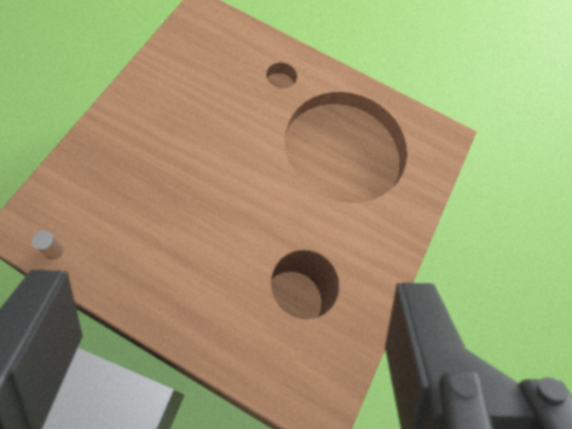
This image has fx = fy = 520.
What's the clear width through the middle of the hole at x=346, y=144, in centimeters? 4.7 centimeters
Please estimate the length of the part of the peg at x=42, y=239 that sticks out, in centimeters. 1.3 centimeters
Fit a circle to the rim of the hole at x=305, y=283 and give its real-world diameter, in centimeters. 2.3 centimeters
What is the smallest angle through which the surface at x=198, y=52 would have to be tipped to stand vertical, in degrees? 90 deg
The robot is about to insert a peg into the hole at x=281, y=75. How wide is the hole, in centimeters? 1.3 centimeters
